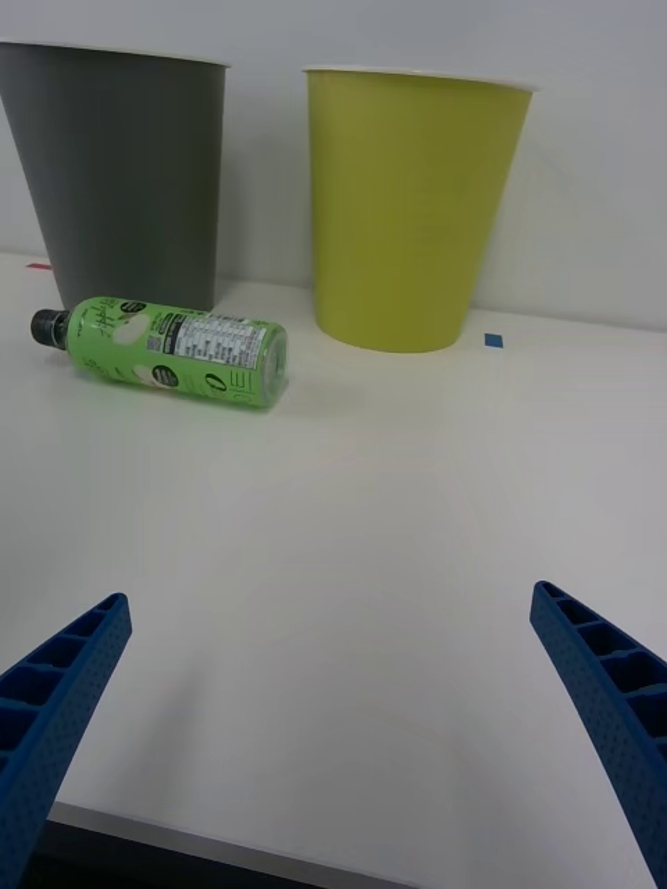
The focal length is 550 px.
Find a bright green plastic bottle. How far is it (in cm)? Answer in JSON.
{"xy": [168, 350], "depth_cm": 39.3}
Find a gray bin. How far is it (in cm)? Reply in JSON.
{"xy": [118, 174], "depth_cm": 45.2}
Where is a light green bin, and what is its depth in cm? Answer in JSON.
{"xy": [409, 210], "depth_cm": 45.2}
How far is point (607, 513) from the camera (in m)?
0.339
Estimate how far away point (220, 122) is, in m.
0.510
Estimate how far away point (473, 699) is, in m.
0.226
